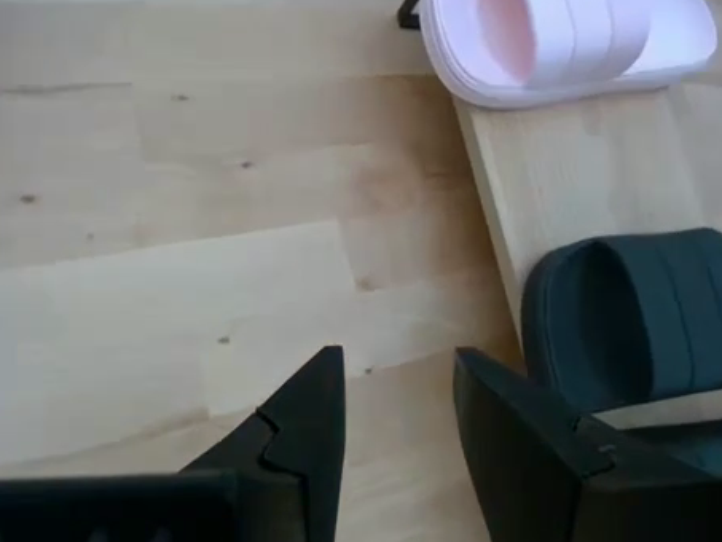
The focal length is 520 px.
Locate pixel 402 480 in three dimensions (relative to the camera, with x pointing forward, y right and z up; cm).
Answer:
(29.0, 2.3, -11.8)

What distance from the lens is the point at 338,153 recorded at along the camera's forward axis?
32.1cm

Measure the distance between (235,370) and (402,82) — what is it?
221mm

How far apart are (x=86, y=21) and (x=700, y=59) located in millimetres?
398

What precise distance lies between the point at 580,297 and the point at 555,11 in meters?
0.153

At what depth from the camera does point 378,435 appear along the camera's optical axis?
29.1 cm

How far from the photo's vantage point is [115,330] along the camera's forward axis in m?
0.249

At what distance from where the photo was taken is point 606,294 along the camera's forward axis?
279mm

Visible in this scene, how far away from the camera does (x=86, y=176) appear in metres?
0.260

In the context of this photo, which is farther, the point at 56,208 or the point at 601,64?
the point at 601,64

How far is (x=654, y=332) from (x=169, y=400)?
0.801 feet

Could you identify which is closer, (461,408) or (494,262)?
(461,408)

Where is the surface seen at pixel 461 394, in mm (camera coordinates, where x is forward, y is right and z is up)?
(100, 19, -24)

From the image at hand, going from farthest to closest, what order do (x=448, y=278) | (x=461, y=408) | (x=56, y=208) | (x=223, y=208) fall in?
(x=448, y=278) > (x=223, y=208) > (x=56, y=208) > (x=461, y=408)

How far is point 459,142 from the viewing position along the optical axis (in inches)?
14.22

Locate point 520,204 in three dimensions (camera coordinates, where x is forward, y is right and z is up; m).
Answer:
(0.312, 0.096, 0.040)

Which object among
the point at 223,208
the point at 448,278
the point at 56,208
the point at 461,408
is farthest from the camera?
the point at 448,278

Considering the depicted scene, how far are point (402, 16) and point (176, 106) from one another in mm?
174

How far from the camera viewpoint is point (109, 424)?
239mm

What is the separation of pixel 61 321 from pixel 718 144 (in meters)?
0.552

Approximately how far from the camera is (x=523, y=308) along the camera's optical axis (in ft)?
0.929

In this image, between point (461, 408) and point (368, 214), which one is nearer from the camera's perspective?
point (461, 408)

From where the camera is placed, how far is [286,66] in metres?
0.320
